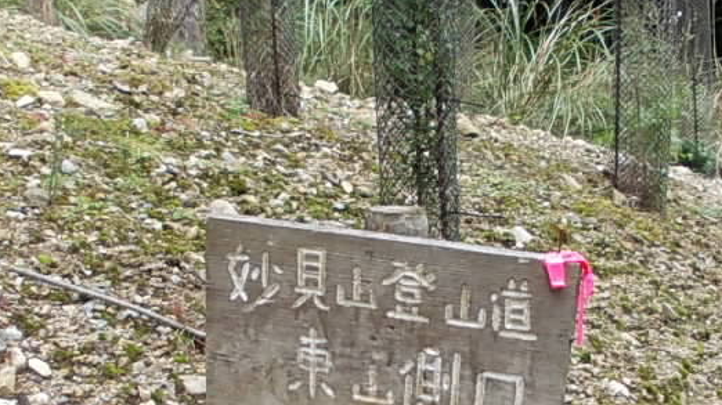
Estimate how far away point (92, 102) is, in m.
5.051
